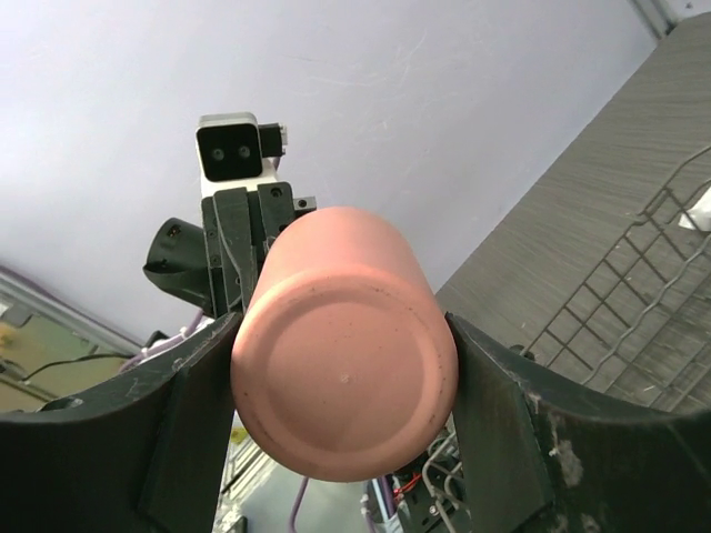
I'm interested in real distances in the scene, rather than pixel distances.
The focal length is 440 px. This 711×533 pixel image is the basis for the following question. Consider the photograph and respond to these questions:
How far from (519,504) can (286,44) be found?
71.6 centimetres

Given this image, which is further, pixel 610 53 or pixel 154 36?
pixel 610 53

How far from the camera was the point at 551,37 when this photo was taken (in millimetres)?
726

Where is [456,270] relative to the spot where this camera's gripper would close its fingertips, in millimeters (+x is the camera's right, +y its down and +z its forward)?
(209, -20, 699)

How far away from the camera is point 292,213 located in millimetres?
279

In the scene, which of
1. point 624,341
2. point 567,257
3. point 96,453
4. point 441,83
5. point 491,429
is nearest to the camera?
point 96,453

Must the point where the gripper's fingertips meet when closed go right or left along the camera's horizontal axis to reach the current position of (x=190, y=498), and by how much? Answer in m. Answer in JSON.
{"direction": "left", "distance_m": 0.032}

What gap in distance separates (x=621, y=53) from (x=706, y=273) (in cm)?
51.9

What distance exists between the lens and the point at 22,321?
0.721 metres

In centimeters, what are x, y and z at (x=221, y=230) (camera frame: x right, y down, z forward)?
(-7.9, -2.6, 27.1)

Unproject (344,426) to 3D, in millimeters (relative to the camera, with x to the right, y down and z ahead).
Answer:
(-1, 41, 114)

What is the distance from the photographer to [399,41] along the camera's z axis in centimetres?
69.0

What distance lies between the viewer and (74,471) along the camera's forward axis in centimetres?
5.8

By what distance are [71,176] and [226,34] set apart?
0.322 metres

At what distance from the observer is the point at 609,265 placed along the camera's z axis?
50.2 cm

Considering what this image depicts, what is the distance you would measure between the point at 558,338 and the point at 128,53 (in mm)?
705

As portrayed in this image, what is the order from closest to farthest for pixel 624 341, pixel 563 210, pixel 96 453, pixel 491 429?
pixel 96 453
pixel 491 429
pixel 624 341
pixel 563 210

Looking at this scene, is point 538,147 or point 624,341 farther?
point 538,147

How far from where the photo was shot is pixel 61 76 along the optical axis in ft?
2.042

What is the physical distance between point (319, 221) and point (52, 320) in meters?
0.764

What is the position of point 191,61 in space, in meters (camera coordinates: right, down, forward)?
(-0.236, -0.314, 0.648)

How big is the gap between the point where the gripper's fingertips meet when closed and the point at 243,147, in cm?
19.8

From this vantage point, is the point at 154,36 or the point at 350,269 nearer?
the point at 350,269

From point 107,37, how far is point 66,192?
24.1cm

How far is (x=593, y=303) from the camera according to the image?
51.3 centimetres

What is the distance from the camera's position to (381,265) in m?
0.112

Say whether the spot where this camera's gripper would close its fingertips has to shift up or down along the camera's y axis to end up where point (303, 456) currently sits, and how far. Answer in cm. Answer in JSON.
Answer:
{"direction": "down", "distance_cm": 3.1}
